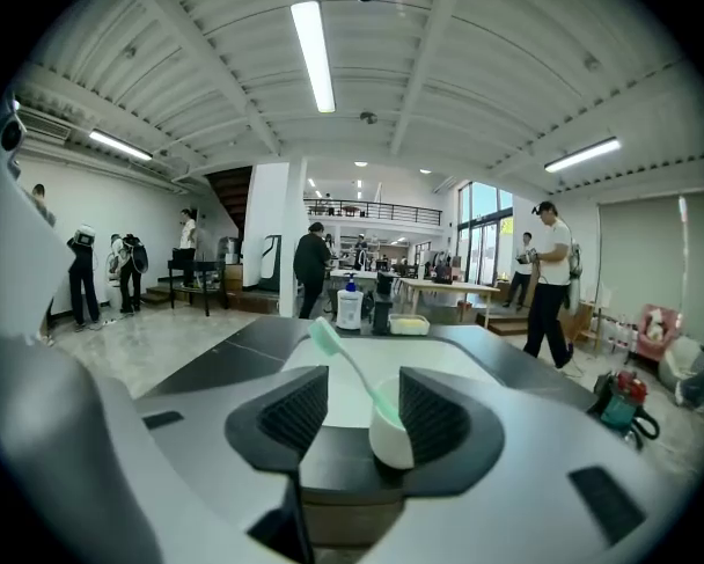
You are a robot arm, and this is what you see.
(1) The surface at (280, 180) and the surface at (492, 177): which of them is farther from the lens?
Solution: The surface at (280, 180).
(2) The surface at (236, 170) and the surface at (492, 166): which of them is farther from the lens?
Solution: The surface at (236, 170).
(3) The surface at (430, 131) and the surface at (345, 156): which of them is farther from the lens?
Solution: The surface at (345, 156).
